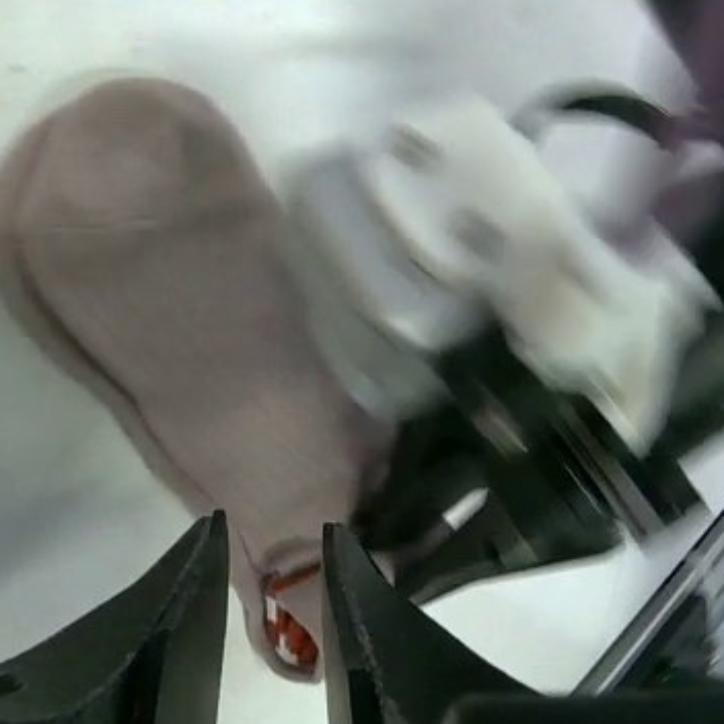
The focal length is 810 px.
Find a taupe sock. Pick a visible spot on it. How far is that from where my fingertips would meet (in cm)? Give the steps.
Where the fingertips would meet: pixel (273, 537), depth ≈ 14.9 cm
Taupe sock: pixel (128, 219), depth ≈ 21.5 cm
Ahead = object depth - fingertip depth = 21.5 - 14.9 = 6.6 cm
Right of the fingertips ≈ -4.1 cm
Down from the fingertips ≈ -7.7 cm
Straight-line distance = √(ahead² + right² + down²) = √(6.6² + (-4.1)² + (-7.7)²) = 10.9 cm
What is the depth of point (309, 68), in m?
0.258
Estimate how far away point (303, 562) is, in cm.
26.9
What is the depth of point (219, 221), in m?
0.235
